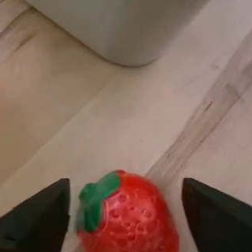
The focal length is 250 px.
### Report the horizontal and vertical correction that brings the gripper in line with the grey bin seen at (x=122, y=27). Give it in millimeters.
3 left, 64 up

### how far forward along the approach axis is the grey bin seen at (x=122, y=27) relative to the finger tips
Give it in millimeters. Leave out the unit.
11

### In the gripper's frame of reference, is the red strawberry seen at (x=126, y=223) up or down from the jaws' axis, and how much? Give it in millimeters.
1 down

